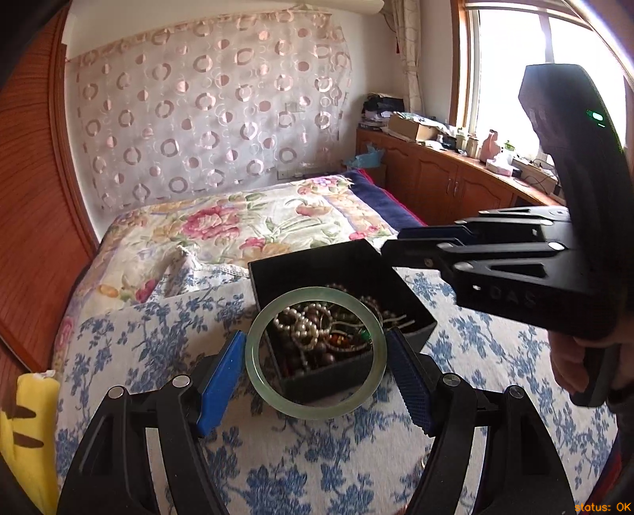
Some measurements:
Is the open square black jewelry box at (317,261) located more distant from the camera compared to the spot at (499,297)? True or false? True
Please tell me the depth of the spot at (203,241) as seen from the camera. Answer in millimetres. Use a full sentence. The spot at (203,241) sits 875 mm from the camera.
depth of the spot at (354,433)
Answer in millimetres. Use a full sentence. From where the picture was taken, the spot at (354,433) is about 158 mm away.
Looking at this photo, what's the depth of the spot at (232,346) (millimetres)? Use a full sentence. From the lens, the spot at (232,346) is about 97 mm away.
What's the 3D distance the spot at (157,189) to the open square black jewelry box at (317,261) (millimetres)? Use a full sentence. Taking depth into account, the spot at (157,189) and the open square black jewelry box at (317,261) are 1946 mm apart.
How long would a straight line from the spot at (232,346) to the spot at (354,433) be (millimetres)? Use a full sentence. The distance of the spot at (232,346) from the spot at (354,433) is about 130 mm.
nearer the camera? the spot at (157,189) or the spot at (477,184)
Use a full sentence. From the camera's viewpoint, the closer of the spot at (157,189) and the spot at (477,184) is the spot at (477,184).
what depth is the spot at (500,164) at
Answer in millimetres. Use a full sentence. The camera is separated from the spot at (500,164) by 990 mm.
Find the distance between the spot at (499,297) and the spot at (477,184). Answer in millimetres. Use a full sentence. The distance from the spot at (499,297) to the spot at (477,184) is 1405 mm.
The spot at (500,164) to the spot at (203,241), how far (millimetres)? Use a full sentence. A string stretched from the spot at (500,164) to the spot at (203,241) would measure 1560 mm.
